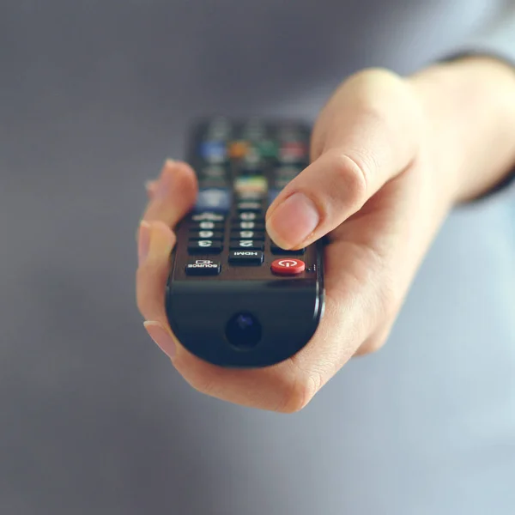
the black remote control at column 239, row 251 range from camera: 37 centimeters.
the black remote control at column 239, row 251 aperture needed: 5 centimeters.
